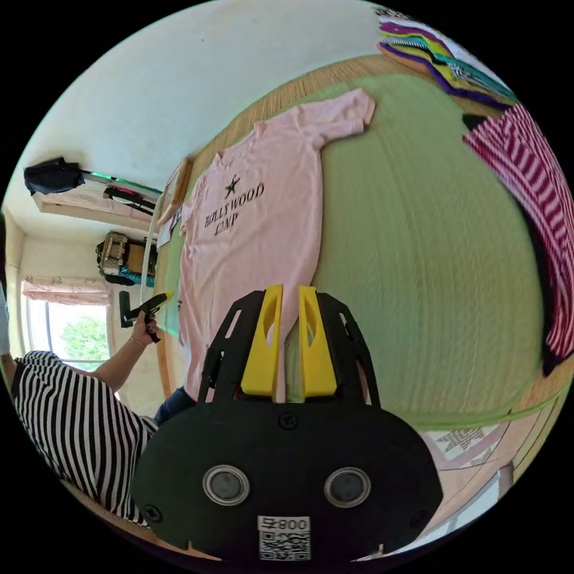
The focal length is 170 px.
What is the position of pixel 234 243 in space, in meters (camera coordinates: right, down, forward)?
(-0.110, -0.092, 0.314)

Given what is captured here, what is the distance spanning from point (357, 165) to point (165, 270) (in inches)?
31.37

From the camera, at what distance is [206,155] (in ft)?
1.746

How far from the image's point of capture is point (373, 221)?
16.3 cm

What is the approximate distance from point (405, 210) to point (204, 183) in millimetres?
600

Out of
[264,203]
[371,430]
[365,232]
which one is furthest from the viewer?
[264,203]

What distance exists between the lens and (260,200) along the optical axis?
28.1cm

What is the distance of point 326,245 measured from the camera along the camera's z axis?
197 mm

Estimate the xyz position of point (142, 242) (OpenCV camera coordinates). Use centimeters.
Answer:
(-180.8, -58.5, 153.0)

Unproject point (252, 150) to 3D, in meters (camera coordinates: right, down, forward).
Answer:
(-0.092, -0.350, 0.327)

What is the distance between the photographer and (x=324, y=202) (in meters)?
0.204

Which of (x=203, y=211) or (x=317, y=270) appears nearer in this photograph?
(x=317, y=270)

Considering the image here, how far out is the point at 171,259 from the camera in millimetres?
597

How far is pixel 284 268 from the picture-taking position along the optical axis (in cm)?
23.1

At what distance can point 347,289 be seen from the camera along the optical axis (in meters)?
0.177

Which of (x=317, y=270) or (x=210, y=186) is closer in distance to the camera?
(x=317, y=270)

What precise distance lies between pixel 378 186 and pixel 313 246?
110mm

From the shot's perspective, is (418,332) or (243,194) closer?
(418,332)

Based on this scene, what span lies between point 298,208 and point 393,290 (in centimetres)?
16.8

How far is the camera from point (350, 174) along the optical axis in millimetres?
186

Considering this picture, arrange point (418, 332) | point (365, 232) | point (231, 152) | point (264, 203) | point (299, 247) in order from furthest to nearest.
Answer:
point (231, 152) > point (264, 203) > point (299, 247) > point (365, 232) > point (418, 332)

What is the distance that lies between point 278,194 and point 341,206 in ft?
0.394
